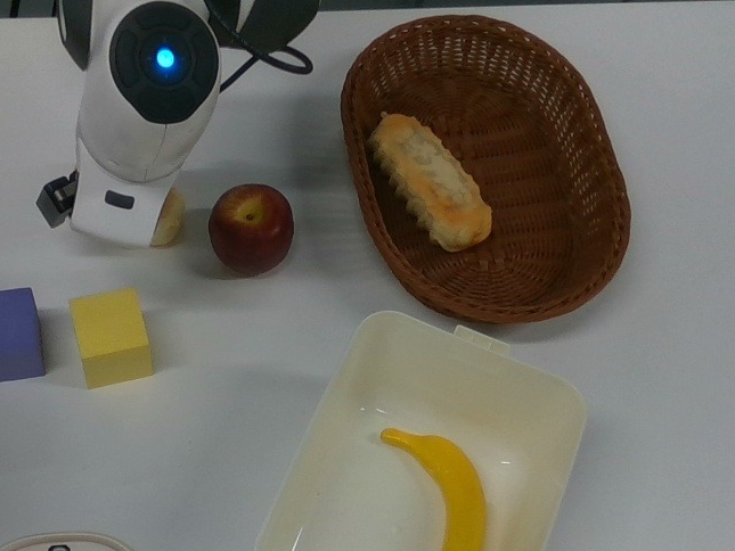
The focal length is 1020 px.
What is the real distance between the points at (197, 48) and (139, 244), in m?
0.18
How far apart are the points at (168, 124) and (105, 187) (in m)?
0.13
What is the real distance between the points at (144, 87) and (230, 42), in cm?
12.3
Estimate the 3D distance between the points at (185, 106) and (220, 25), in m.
0.10
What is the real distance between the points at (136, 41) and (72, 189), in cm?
25.2
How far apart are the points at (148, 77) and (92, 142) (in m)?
0.12
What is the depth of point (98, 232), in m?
0.77
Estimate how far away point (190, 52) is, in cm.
62.6
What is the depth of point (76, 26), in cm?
66.5
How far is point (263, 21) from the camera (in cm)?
69.2
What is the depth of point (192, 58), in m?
0.63
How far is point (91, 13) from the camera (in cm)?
65.6
